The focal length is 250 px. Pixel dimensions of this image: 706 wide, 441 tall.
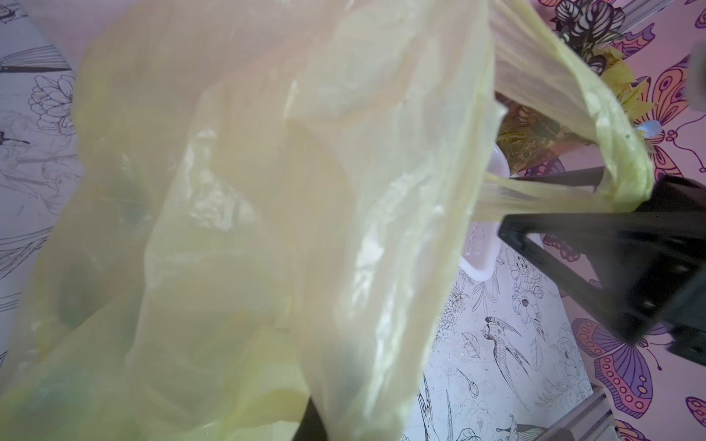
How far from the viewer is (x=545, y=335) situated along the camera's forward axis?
0.53m

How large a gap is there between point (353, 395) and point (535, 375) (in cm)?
59.8

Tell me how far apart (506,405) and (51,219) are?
2.080ft

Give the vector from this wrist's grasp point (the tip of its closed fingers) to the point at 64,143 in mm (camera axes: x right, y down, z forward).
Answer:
(-262, -114, 138)

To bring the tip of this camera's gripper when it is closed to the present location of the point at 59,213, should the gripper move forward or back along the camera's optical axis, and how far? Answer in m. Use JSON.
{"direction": "forward", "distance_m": 0.122}

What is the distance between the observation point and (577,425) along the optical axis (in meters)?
0.48

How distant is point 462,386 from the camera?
37.9 centimetres

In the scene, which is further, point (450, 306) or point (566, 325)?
point (566, 325)

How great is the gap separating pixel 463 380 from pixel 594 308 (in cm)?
31.9

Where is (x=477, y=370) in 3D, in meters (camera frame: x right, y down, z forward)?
(0.223, 0.237, 0.404)

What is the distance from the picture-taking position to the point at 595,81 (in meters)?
0.10

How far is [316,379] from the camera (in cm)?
6.9

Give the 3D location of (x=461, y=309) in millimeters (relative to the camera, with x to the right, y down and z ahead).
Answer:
(208, 152, 429)

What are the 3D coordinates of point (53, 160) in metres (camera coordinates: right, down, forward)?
(-0.263, -0.048, 0.226)

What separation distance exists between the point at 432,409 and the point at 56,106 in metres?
0.54

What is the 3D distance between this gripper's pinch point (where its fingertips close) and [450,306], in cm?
38.3

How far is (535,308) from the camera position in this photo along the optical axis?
53.8cm

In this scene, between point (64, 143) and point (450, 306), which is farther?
point (450, 306)

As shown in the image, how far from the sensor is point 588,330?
1.930ft

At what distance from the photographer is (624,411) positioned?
535 mm

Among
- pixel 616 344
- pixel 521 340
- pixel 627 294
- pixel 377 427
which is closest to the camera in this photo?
pixel 377 427

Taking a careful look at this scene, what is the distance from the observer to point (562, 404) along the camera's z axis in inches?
18.98

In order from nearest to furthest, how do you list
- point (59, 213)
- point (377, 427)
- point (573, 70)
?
1. point (377, 427)
2. point (573, 70)
3. point (59, 213)

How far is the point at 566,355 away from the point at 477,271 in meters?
0.45

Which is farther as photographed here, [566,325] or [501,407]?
[566,325]

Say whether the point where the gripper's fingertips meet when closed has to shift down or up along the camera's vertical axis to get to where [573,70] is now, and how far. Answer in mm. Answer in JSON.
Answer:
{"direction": "up", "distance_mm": 101}

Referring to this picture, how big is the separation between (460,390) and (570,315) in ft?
1.49
